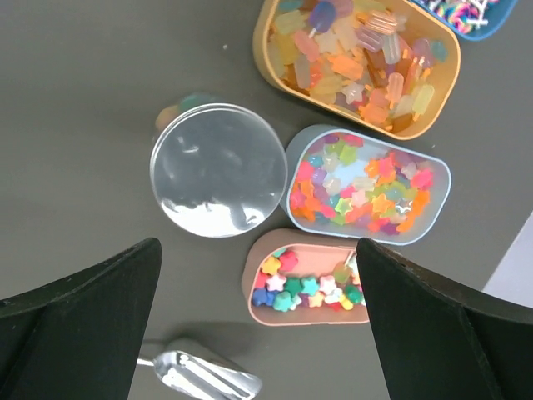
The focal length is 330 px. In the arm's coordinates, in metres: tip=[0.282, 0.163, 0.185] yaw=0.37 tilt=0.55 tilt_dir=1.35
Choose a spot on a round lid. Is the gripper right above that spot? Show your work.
Round lid: at (219, 162)
Where the gripper would land: (225, 194)
Gap right in the picture: about -0.003 m
Gap up in the picture: about 0.020 m
Picture right, in the arm's axes = (cos(yaw), sin(yaw)) = (cos(0.37), sin(0.37)) = (0.932, 0.362)
Picture up, in the arm's axes = (-sin(yaw), cos(yaw)) = (-0.362, 0.932)
Move = gap right * picture right + gap up * picture up = -0.003 * (0.932, 0.362) + 0.020 * (-0.362, 0.932) = (-0.010, 0.018) m
Goal = tip + move = (0.282, 0.163) + (-0.010, 0.018) = (0.272, 0.181) m
Length of the move = sqrt((-0.010)^2 + 0.018^2) = 0.021 m
Lined up (within 0.02 m)? 0.021 >= 0.02, so no
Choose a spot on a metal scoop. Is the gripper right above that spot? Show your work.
Metal scoop: at (191, 370)
Where the gripper would land: (225, 194)
Gap right in the picture: about -0.030 m
Gap up in the picture: about -0.223 m
Picture right, in the arm's axes = (cos(yaw), sin(yaw)) = (cos(0.37), sin(0.37)) = (0.932, 0.362)
Picture up, in the arm's axes = (-sin(yaw), cos(yaw)) = (-0.362, 0.932)
Move = gap right * picture right + gap up * picture up = -0.030 * (0.932, 0.362) + (-0.223) * (-0.362, 0.932) = (0.053, -0.219) m
Goal = tip + move = (0.282, 0.163) + (0.053, -0.219) = (0.335, -0.056) m
Length of the move = sqrt(0.053^2 + (-0.219)^2) = 0.225 m
Lined up (within 0.02 m)? 0.225 >= 0.02, so no
